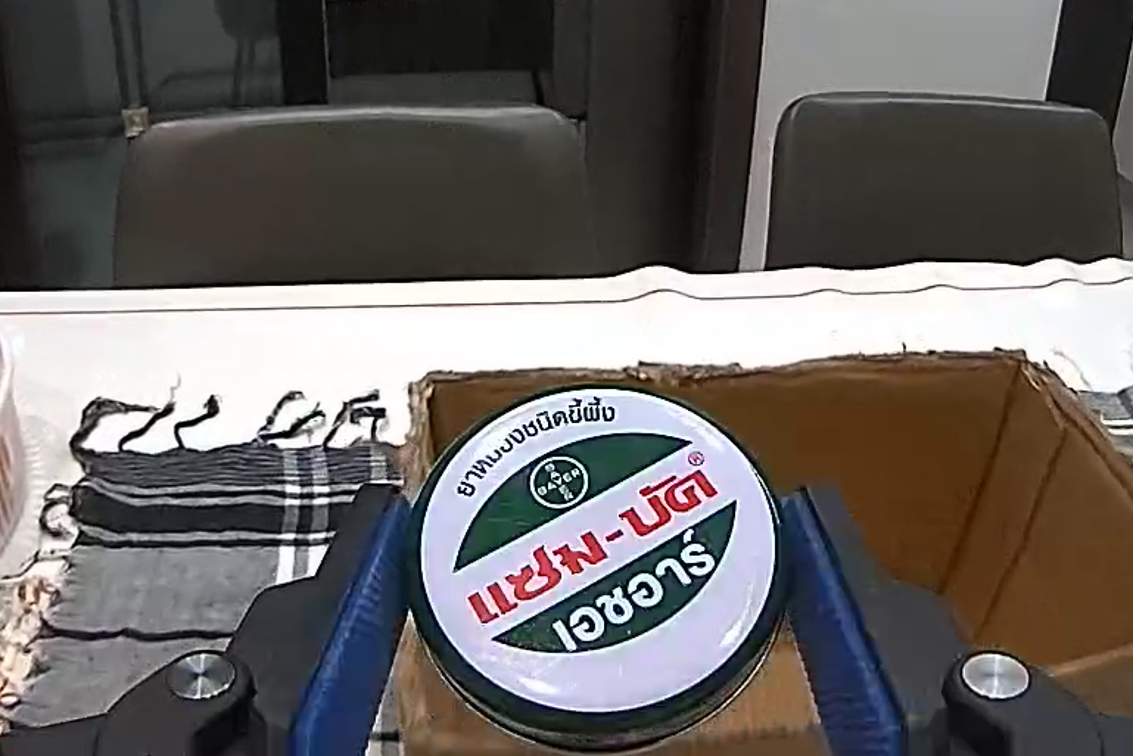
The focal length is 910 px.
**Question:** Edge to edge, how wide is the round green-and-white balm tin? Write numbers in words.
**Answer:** four centimetres

